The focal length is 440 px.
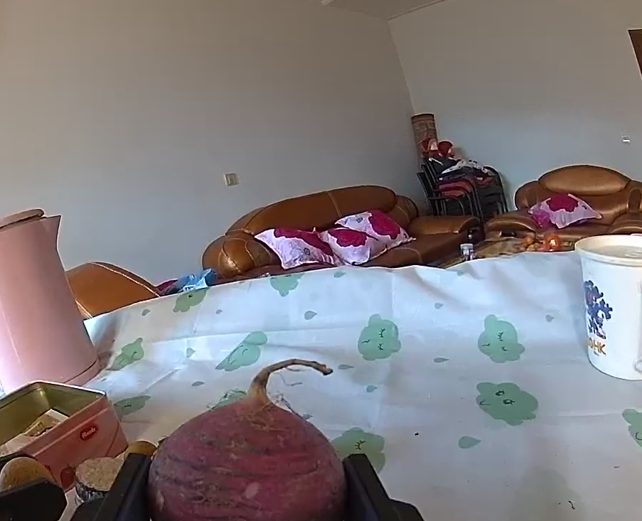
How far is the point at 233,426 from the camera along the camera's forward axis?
0.094 m

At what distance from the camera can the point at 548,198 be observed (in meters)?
3.241

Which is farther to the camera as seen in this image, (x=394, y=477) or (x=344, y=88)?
(x=344, y=88)

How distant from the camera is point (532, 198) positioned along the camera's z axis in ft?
11.887

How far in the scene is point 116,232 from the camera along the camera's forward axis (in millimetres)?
2553

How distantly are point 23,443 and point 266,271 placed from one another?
2.182 metres

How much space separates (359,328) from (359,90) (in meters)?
4.119

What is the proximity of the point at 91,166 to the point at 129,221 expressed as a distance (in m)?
0.447

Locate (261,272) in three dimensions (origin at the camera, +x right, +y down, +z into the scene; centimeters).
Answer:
(-34.0, 6.9, 251.5)

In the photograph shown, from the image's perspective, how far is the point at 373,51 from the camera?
4.366m

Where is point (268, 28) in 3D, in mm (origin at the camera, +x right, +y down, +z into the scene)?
(-361, -2061, 3446)

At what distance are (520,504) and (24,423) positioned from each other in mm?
439

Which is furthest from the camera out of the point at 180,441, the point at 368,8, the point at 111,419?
the point at 368,8

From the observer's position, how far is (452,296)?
43.1 cm

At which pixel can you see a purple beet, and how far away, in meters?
(246, 505), 0.079 meters

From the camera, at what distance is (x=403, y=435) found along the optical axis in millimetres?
264

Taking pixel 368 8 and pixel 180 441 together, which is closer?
pixel 180 441

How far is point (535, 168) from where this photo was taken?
3.886 meters
